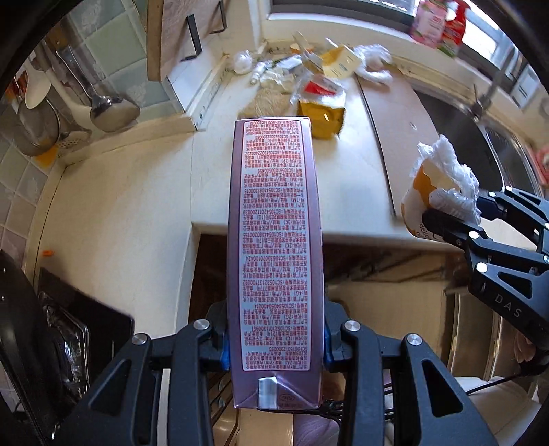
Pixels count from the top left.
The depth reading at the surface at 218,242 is 379 mm.
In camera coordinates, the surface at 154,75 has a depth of 185 mm.
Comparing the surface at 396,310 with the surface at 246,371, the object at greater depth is the surface at 396,310.
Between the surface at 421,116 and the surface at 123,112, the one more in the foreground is the surface at 123,112.
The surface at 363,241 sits 271 mm from the camera.
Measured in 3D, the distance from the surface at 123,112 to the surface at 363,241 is 461 mm.
